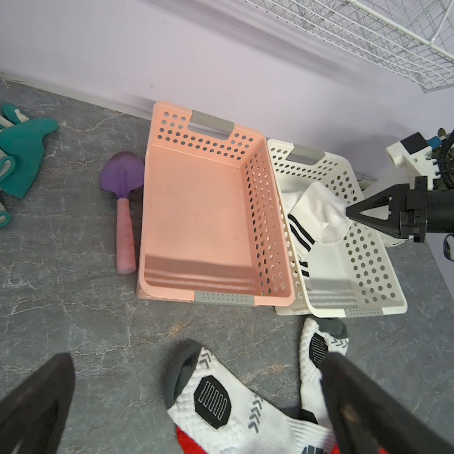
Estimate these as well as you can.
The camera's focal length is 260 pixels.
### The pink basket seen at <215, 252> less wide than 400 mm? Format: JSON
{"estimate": true}

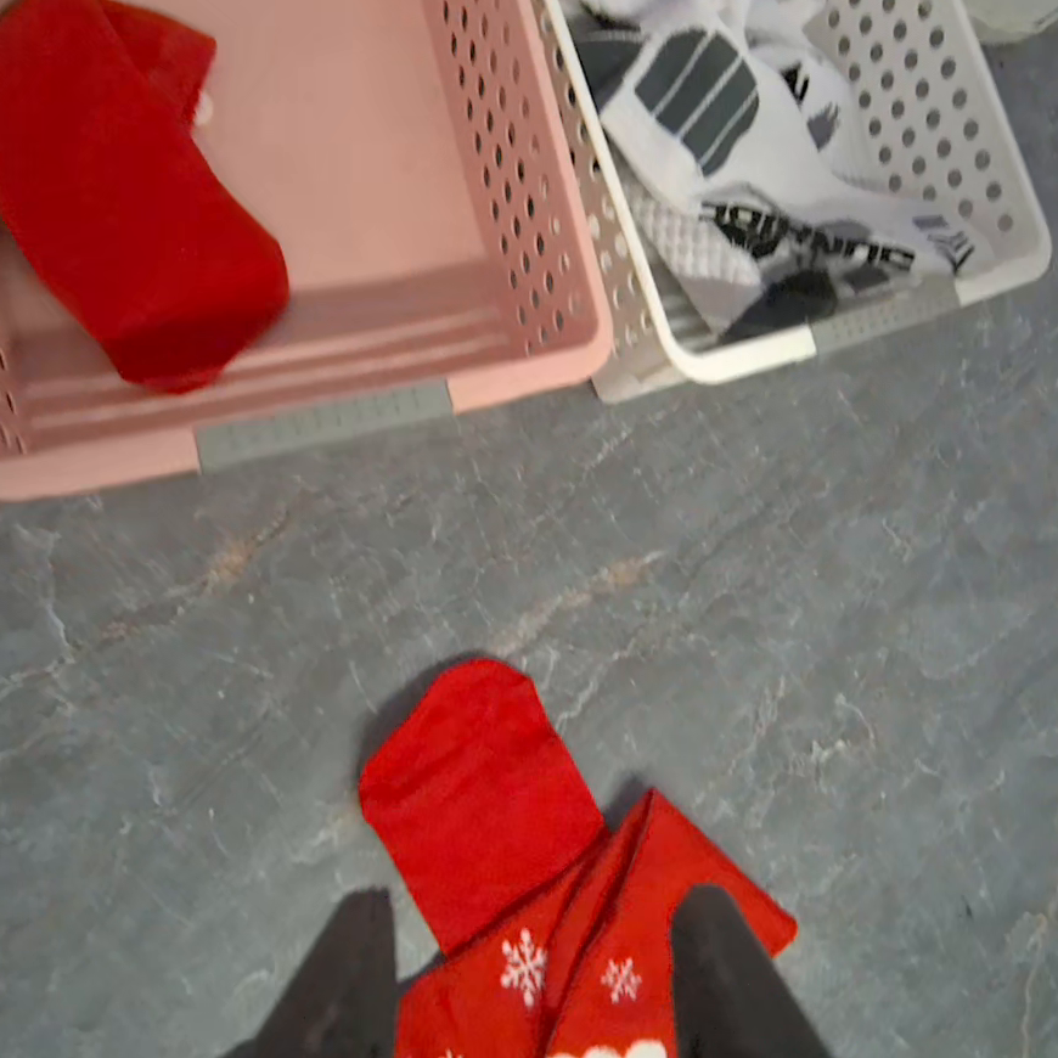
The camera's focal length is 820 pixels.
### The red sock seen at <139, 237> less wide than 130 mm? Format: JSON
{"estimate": true}

